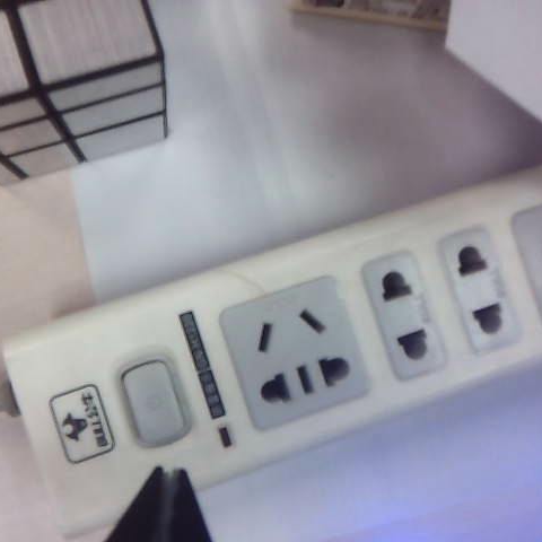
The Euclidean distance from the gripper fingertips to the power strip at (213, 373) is 4.4 cm.
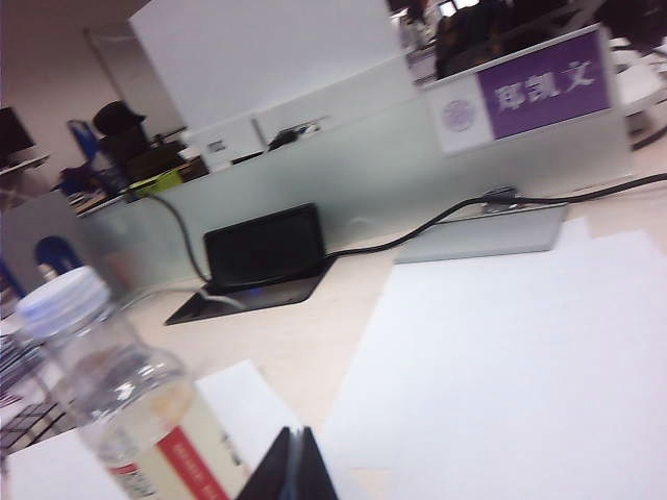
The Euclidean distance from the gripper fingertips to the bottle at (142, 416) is 19.1 cm.
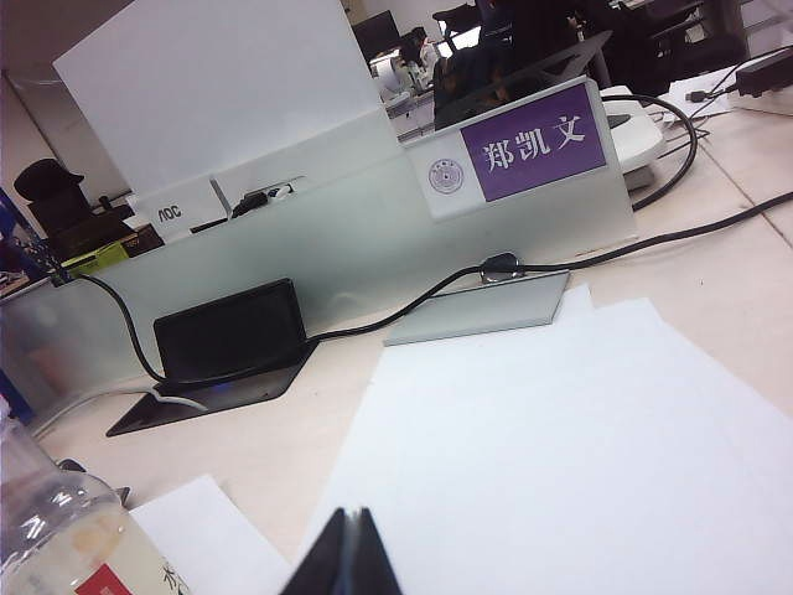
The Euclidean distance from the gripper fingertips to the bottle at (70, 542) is 21.6 cm.
